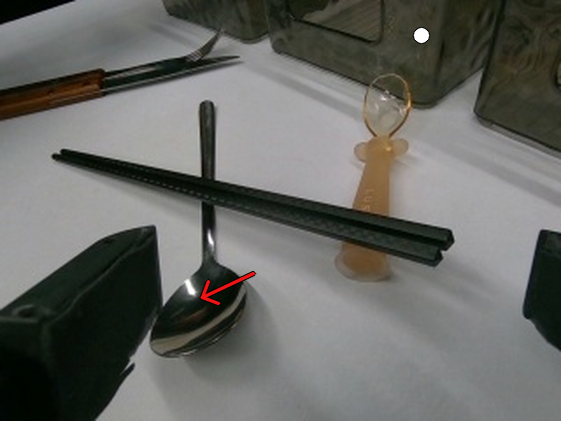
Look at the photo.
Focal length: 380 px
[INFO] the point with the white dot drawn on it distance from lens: 19 centimetres
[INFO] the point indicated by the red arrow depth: 14 centimetres
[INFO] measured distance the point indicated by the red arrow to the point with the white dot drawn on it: 17 centimetres
